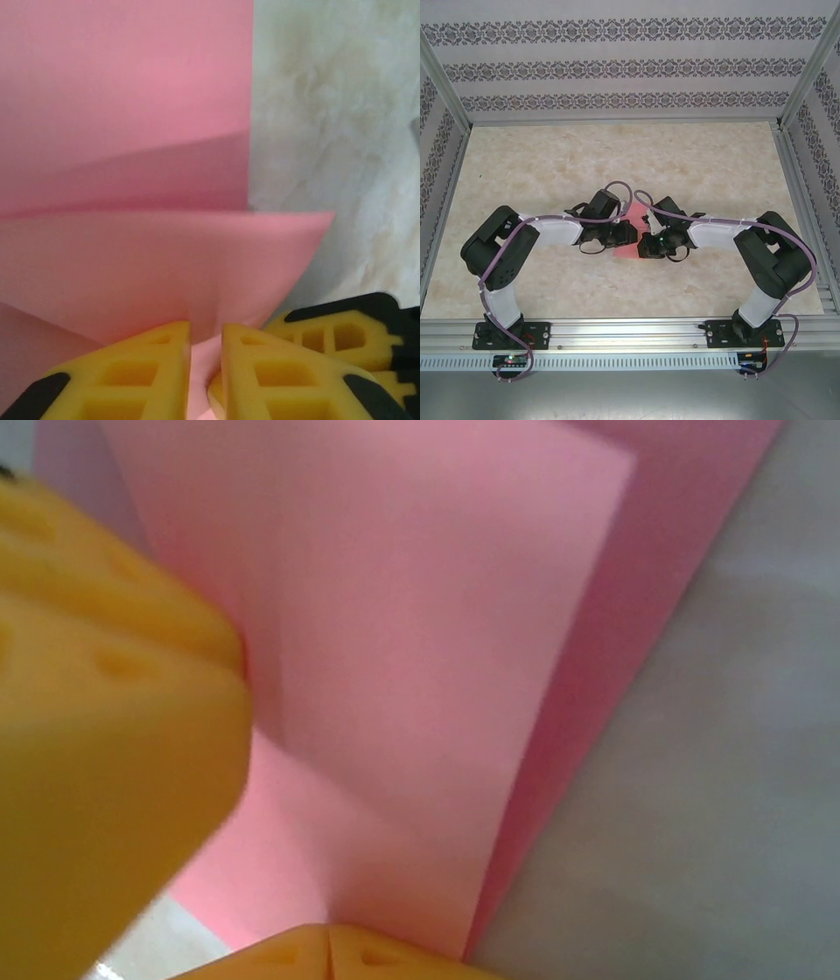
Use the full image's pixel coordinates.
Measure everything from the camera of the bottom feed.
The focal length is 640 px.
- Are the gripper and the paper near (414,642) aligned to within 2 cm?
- No
